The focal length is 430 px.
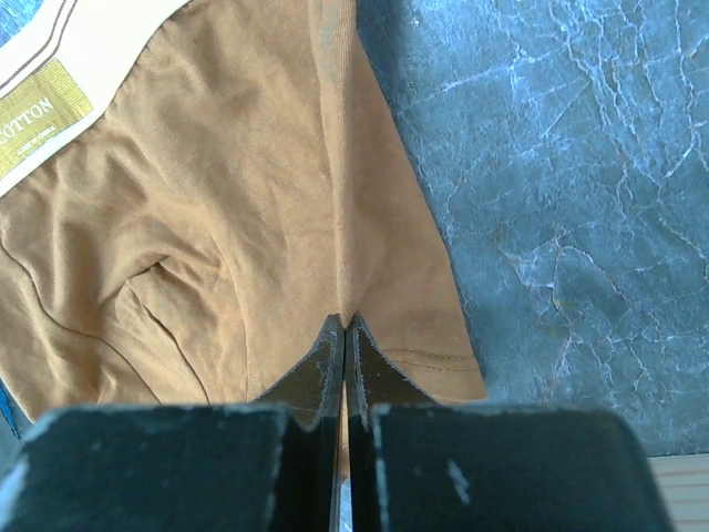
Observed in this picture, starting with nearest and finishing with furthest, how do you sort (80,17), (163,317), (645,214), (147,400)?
(645,214) → (80,17) → (163,317) → (147,400)

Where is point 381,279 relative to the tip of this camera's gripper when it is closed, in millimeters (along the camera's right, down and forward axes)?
(12, -16, 8)

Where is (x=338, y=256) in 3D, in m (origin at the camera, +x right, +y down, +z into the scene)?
(-0.005, -0.004, 0.149)

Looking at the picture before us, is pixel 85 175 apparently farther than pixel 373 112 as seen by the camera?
Yes

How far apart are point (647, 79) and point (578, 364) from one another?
98 mm

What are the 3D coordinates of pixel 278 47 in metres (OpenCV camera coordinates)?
(-0.026, -0.077, 0.151)

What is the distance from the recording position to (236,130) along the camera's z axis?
0.165 m

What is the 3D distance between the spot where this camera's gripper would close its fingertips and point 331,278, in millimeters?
33

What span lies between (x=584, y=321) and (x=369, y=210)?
8.7 cm

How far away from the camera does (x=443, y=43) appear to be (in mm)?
138

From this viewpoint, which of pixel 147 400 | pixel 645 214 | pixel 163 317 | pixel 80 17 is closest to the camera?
pixel 645 214

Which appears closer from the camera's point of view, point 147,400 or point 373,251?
point 373,251

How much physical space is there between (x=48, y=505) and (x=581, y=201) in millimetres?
153

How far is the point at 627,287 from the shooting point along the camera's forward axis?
147 mm

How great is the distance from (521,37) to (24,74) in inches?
7.53

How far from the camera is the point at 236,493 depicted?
0.099 ft

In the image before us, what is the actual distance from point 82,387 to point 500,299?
0.205 m

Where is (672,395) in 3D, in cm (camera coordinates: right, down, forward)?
(11.6, 4.6, 15.6)

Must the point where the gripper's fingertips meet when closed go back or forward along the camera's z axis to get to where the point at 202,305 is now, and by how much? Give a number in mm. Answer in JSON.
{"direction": "forward", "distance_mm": 48}

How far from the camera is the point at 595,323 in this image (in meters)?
0.154

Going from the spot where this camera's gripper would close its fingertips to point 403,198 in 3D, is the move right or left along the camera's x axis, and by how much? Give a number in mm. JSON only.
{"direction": "right", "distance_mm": 20}

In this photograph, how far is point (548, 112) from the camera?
0.136 meters

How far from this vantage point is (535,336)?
162mm

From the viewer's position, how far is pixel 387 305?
160 millimetres

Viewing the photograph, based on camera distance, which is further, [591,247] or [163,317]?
[163,317]

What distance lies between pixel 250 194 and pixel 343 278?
5.6 centimetres

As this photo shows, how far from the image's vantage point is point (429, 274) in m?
0.159
